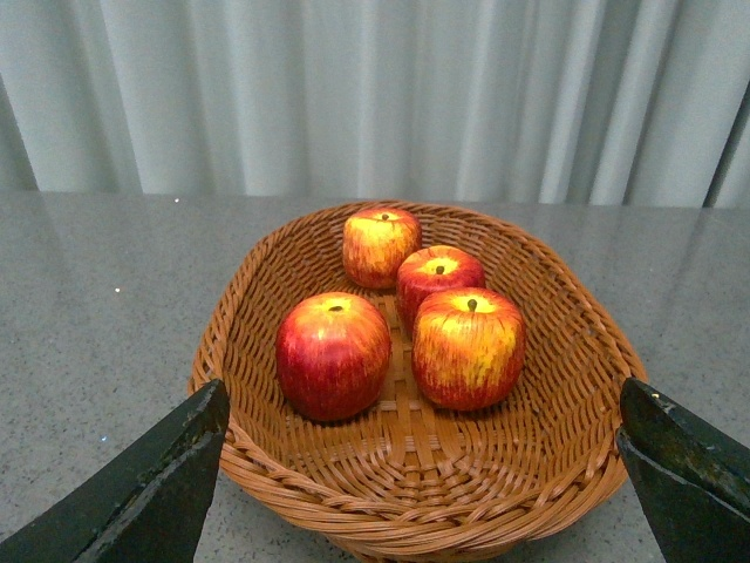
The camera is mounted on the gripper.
The camera depth at the red-and-yellow apple @ (x=334, y=337) is 256 millimeters.
The arm's lateral step to align the jaws with the red-and-yellow apple @ (x=334, y=337) is 31 millimeters left.
